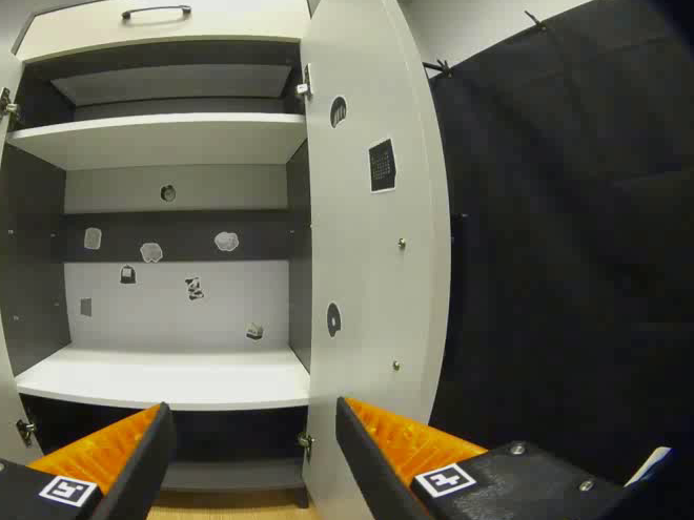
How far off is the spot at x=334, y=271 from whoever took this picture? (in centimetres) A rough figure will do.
approx. 40 cm
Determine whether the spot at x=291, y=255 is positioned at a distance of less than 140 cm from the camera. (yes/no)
yes
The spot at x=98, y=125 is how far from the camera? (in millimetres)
approx. 365 mm
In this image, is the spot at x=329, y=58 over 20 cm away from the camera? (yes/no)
yes
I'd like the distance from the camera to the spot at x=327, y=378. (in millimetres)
approx. 411 mm
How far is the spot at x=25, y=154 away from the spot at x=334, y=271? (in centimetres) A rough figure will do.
approx. 59 cm
